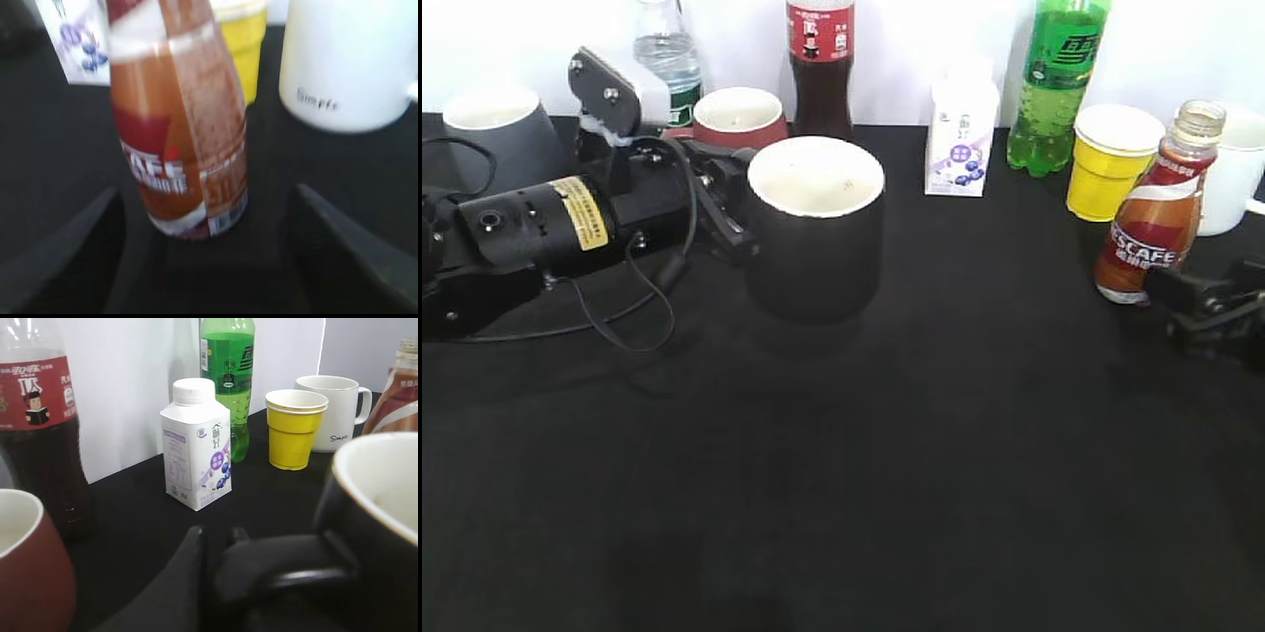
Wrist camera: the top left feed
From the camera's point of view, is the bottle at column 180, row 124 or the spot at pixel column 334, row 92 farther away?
The spot at pixel column 334, row 92, by depth.
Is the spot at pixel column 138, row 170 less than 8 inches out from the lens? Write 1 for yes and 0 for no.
1
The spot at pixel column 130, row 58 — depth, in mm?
Close to 104 millimetres.
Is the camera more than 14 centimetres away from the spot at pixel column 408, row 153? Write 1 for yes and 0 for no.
1
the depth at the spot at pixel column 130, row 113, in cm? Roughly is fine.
It's roughly 11 centimetres from the lens.
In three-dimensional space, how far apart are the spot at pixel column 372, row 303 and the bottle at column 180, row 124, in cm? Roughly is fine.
I get 7 centimetres.
